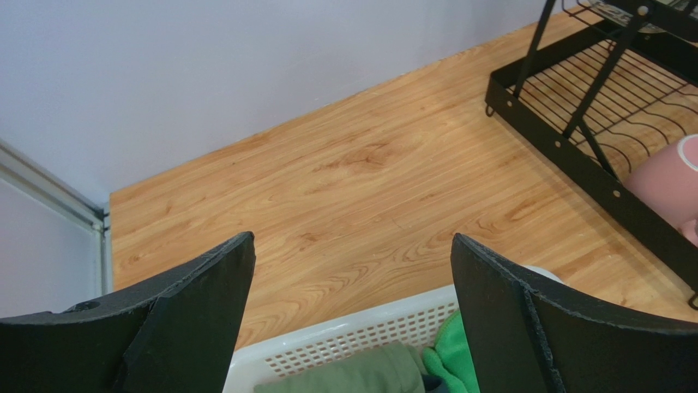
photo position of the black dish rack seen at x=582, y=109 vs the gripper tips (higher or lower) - Higher.
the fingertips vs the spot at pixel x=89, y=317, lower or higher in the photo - Higher.
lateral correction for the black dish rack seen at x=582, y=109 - Right.
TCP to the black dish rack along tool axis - 275mm.
